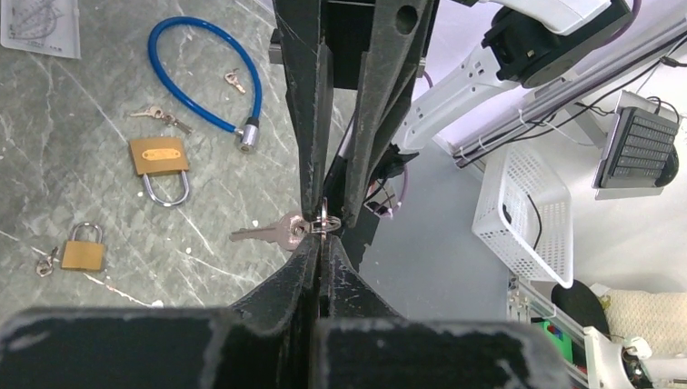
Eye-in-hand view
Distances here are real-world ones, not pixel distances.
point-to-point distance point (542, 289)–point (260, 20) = 40.0 inches.
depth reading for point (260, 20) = 30.2 inches.
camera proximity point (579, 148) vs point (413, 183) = Point (413, 183).
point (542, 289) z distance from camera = 43.9 inches.
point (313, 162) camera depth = 6.0 inches.
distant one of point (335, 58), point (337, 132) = Point (337, 132).
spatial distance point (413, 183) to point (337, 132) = 7.9 inches.
